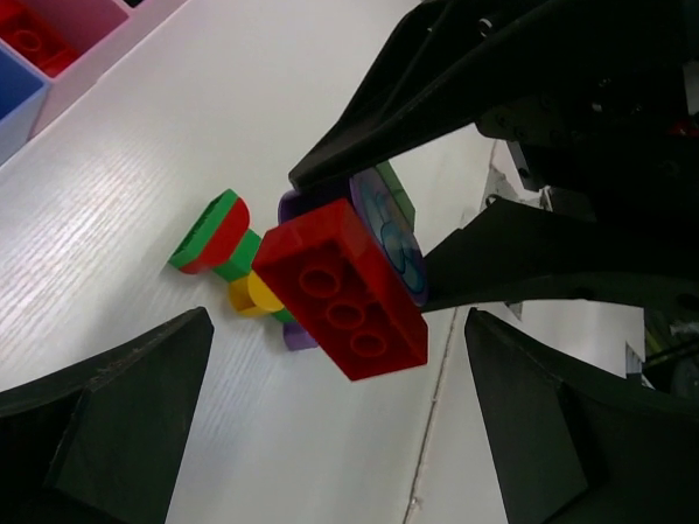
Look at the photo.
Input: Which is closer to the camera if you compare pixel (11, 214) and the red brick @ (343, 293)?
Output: The red brick @ (343, 293).
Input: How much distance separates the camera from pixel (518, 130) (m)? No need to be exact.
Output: Around 0.17 m.
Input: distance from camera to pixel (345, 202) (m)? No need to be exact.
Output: Around 0.14 m.
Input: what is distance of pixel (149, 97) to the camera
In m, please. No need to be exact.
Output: Around 0.35 m.
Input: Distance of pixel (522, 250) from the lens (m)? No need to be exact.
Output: Around 0.18 m.
